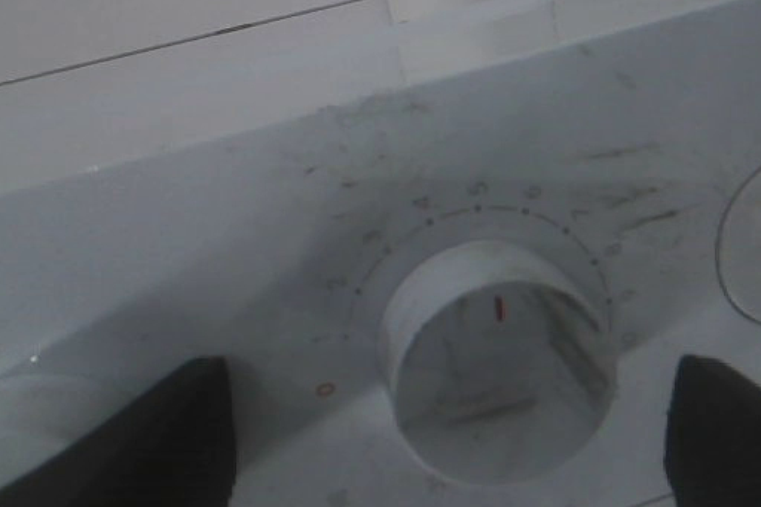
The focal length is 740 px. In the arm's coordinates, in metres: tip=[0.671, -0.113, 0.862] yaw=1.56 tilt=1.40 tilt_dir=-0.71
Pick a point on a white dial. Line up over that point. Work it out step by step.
White dial: at (498, 359)
Spot straight below the gripper: (448, 411)
Offset right in the picture ~ -0.004 m
Offset up in the picture ~ 0.008 m
Picture right, in the arm's axes = (cos(yaw), sin(yaw)) = (cos(1.56), sin(1.56)) = (0.011, 1.000)
Picture up, in the arm's axes = (-sin(yaw), cos(yaw)) = (-1.000, 0.011)
Move = offset right * picture right + offset up * picture up = -0.004 * (0.011, 1.000) + 0.008 * (-1.000, 0.011) = (-0.008, -0.004) m
New position = tip + move = (0.671, -0.113) + (-0.008, -0.004) = (0.663, -0.117) m
Distance to move = sqrt((-0.008)**2 + (-0.004)**2) = 0.009 m
Lined up already (within 0.02 m)? 0.009 < 0.02, so yes
